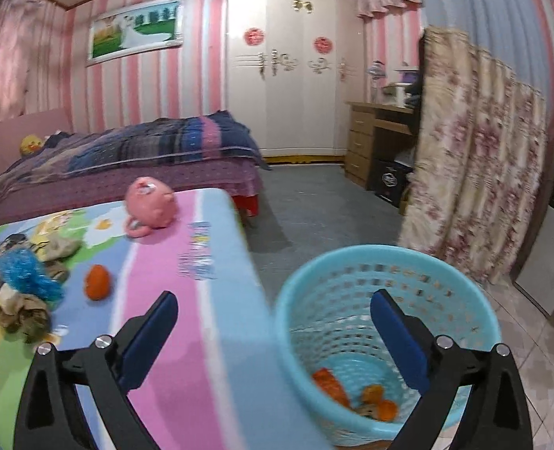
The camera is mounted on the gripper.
At what distance from the camera does the point at column 268, row 280 appear?
=> Roughly 100.5 cm from the viewpoint.
I wonder if the point at column 211, row 170 is further away from the camera than the point at column 247, row 15. True or false?
=> False.
how far away is the point at column 274, row 154 from the point at column 114, row 320
=> ~246.3 cm
Estimate depth: the point at column 190, row 156.
=> Estimated at 100.8 cm.
In this picture, how far from the camera is the point at column 158, row 402?
=> It's 13.4 cm away.
Is it the point at column 114, row 320 or the point at column 274, row 154 that's farther from the camera?
=> I think the point at column 274, row 154.
